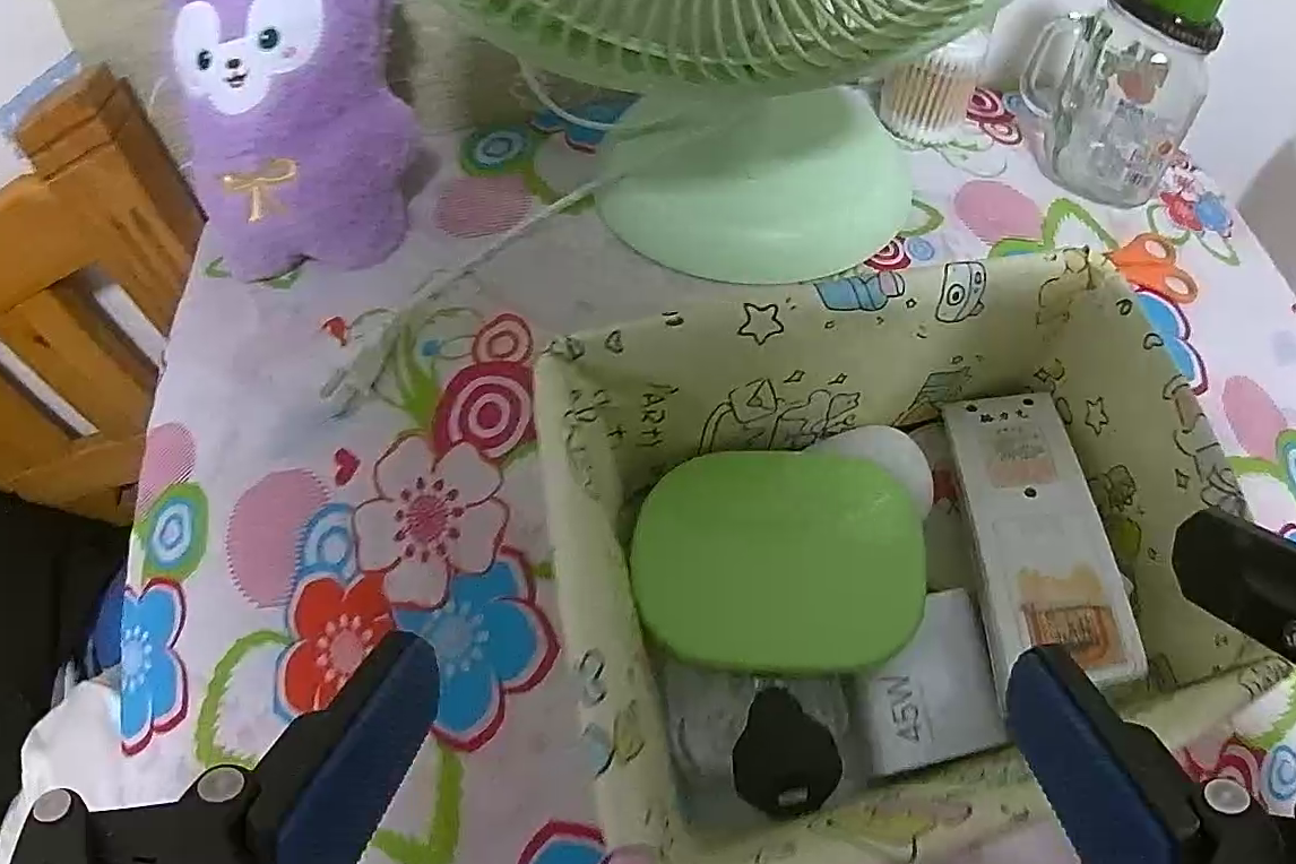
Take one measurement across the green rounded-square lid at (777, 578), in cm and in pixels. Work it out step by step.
Physical size ≈ 7.1 cm
Opposite edges: (777, 452), (777, 672)
Size in the image = 672 - 452 = 220 px
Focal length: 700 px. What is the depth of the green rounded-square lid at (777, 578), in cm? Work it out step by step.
Distance = focal length · physical size / size in the image = 700 · 7.1 / 220 = 22.6 cm
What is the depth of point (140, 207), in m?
0.296
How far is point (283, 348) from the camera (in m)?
0.308
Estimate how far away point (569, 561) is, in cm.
16.2
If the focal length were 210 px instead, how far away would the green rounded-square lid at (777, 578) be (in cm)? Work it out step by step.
Distance = focal length · physical size / size in the image = 210 · 7.1 / 220 = 6.8 cm
